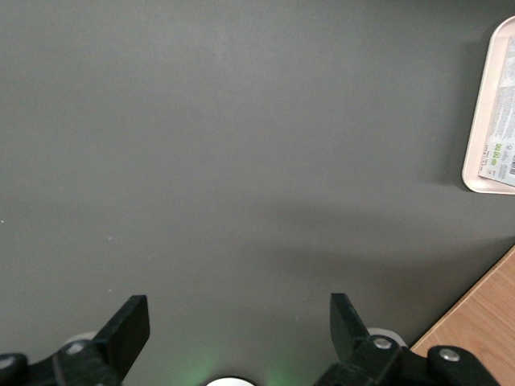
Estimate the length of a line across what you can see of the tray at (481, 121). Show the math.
True size ≈ 22.5 cm
Edge pixels: (488, 49), (488, 193)
Size in pixels = 193 - 49 = 144 px
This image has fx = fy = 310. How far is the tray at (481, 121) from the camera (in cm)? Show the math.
Distance from the camera = focal length · true size / size in pixels = 310 · 22.5 / 144 = 48.4 cm
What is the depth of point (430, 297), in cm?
57.9
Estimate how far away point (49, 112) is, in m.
0.540
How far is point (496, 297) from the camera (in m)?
0.512
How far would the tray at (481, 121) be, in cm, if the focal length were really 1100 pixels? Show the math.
Distance from the camera = focal length · true size / size in pixels = 1100 · 22.5 / 144 = 171.9 cm
